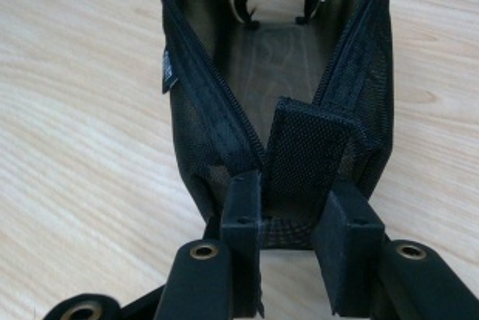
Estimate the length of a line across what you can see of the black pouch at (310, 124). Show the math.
Physical span ~ 6.2 cm
Endpoints: (173, 124), (391, 124)
Apparent span = 391 - 173 = 218 px
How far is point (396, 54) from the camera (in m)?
0.227
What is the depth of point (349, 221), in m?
0.074
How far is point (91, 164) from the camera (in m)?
0.189
